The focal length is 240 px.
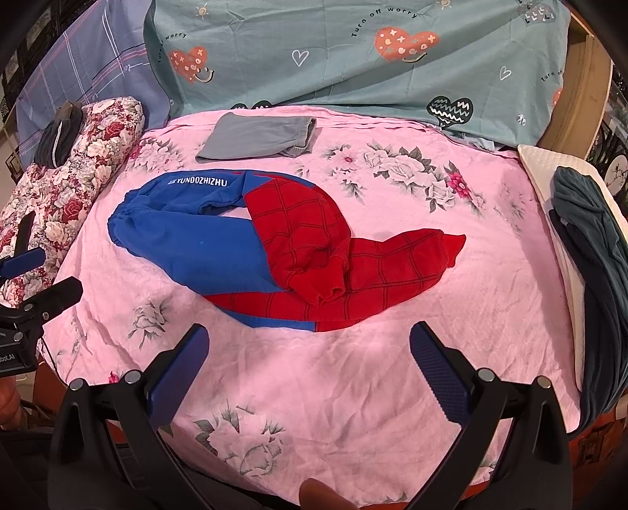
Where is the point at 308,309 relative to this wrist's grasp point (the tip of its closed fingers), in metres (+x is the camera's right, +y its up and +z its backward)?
(-0.004, -0.030, -0.158)

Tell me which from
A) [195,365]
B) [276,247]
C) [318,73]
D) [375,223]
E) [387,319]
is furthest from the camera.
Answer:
[318,73]

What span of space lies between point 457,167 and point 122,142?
0.943 m

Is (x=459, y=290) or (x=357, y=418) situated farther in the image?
(x=459, y=290)

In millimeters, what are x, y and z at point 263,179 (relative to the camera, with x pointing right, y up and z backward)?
(-81, 129, -390)

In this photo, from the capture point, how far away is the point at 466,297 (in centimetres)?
30.6

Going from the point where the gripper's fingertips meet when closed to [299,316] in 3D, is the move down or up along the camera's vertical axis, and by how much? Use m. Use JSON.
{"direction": "down", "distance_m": 0.038}

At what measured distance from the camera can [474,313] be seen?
289 mm

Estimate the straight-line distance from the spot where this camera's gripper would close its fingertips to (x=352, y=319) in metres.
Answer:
0.162

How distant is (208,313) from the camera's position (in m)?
0.302

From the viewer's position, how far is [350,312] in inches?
11.01

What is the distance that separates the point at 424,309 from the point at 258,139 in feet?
1.559

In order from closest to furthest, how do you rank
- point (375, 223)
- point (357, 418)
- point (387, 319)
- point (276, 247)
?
point (357, 418) < point (387, 319) < point (276, 247) < point (375, 223)

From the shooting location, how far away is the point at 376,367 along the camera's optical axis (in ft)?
0.839

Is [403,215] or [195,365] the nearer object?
[195,365]

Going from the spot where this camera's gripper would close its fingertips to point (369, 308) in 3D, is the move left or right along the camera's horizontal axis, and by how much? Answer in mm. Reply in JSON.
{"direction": "right", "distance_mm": 70}

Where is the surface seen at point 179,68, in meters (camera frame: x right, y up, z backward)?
(-0.411, 0.581, -0.490)

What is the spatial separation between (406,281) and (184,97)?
2.797 ft

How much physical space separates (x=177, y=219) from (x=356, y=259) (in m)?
0.298

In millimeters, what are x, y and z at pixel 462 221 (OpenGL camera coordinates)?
(289, 65, -392)

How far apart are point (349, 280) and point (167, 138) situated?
2.254ft

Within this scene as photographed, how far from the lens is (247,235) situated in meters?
0.360

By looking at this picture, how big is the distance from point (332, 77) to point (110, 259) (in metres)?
0.661

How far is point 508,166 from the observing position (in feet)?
1.614

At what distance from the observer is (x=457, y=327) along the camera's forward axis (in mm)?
279

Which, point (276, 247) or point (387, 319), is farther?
point (276, 247)

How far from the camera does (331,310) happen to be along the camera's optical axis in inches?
11.17
